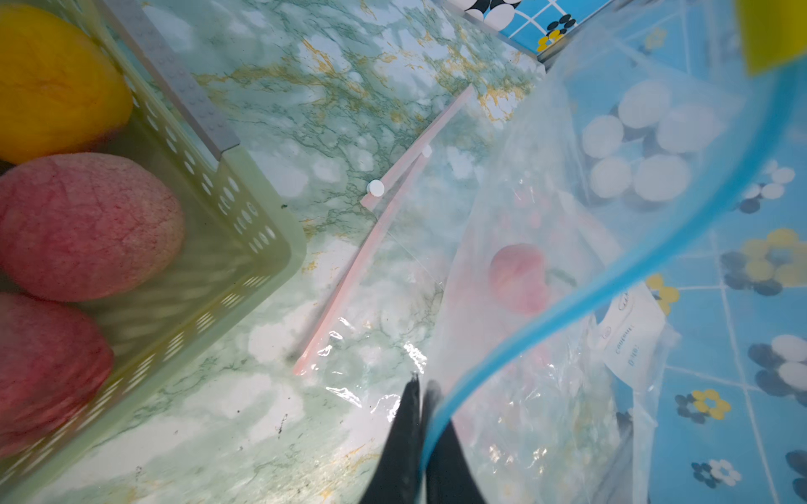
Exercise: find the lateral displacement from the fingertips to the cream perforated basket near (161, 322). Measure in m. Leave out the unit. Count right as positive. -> -0.158
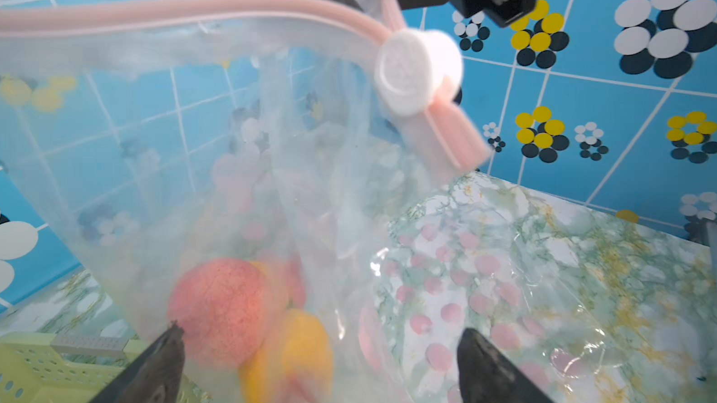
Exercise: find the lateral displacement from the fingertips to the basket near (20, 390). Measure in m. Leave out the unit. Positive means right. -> -0.311
